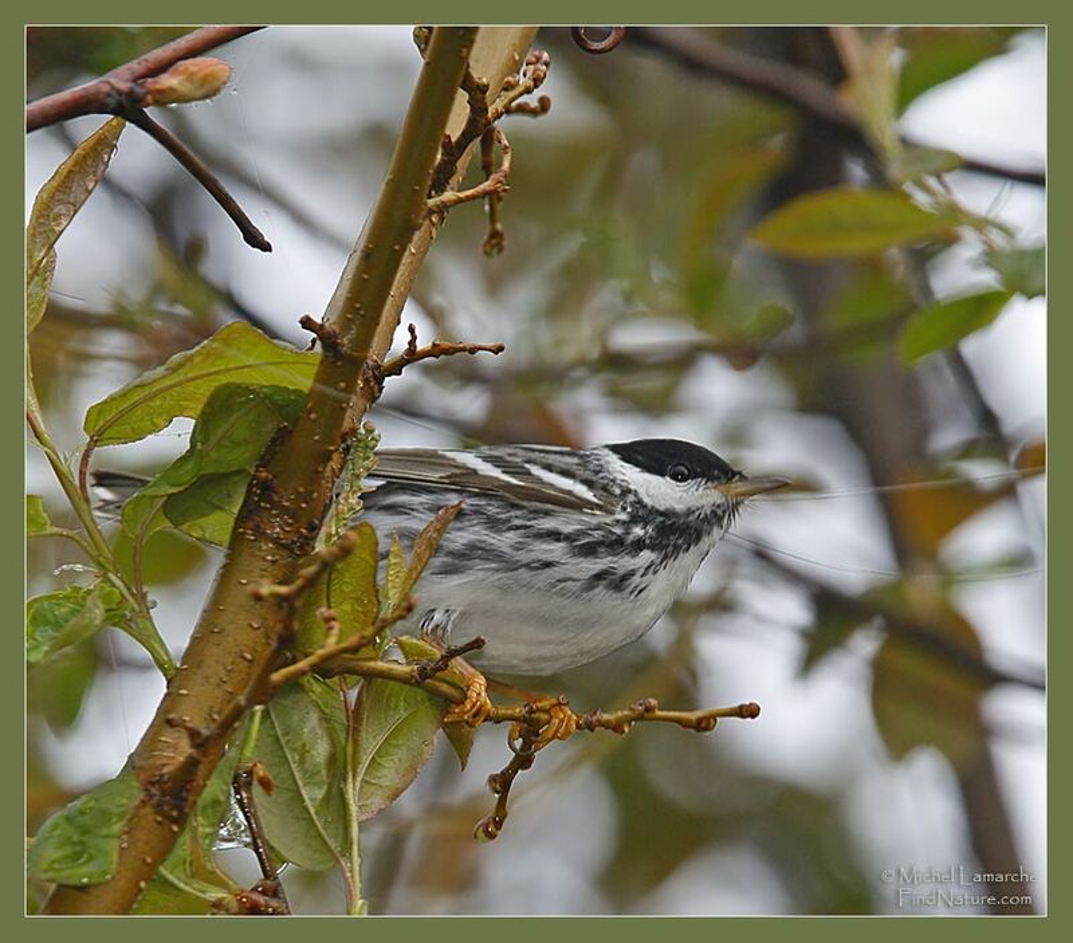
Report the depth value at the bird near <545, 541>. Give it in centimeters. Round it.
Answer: 46 centimeters from the camera.
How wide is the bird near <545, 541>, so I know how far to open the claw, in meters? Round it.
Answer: I'd estimate 0.05 meters.
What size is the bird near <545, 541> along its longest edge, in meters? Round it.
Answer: It comes to about 0.14 meters.
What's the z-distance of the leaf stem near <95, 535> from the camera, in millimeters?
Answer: About 324 millimeters from the camera.
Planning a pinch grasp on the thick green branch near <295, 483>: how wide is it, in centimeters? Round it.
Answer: roughly 1 centimeter
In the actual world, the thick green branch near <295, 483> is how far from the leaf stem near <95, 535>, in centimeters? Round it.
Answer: Estimated: 3 centimeters.
